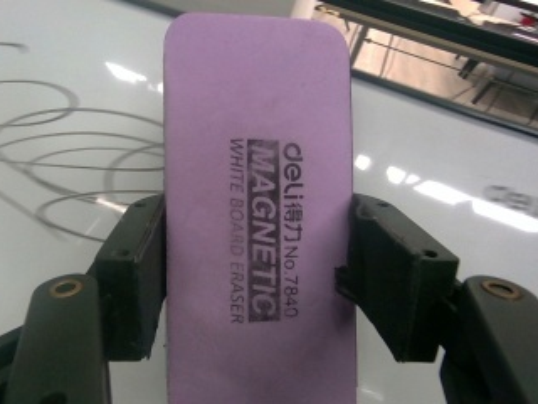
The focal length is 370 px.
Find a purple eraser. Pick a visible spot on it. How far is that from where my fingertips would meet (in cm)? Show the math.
Where the fingertips would meet: pixel (253, 223), depth ~ 11.2 cm
Purple eraser: pixel (261, 342), depth ~ 9.2 cm
Ahead = object depth - fingertip depth = 9.2 - 11.2 = -2.0 cm
Right of the fingertips ~ 0.0 cm
Down from the fingertips ~ 2.9 cm
Distance = sqrt(ahead**2 + right**2 + down**2) = sqrt((-2.0)**2 + 0.0**2 + 2.9**2) = 3.5 cm
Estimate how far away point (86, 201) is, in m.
0.138
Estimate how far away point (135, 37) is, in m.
0.140
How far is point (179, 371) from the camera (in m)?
0.091
